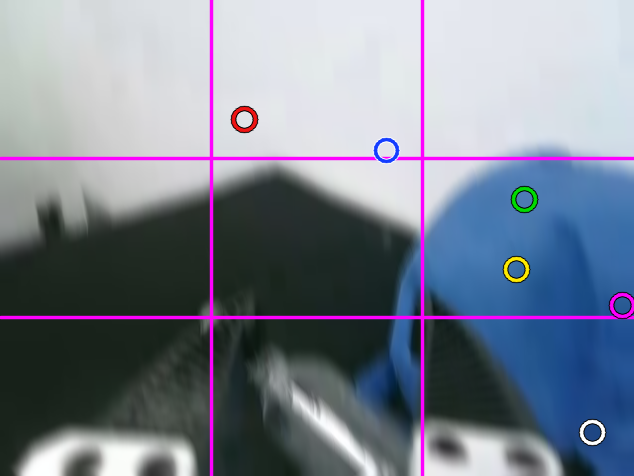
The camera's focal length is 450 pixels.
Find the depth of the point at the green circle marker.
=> 0.196 m
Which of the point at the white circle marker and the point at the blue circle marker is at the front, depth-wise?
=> the point at the white circle marker
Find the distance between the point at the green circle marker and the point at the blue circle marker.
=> 0.228 m
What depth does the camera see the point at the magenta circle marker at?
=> 0.168 m
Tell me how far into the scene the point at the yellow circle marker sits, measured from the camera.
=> 0.184 m
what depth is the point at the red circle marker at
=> 0.551 m
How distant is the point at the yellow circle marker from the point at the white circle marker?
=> 0.073 m
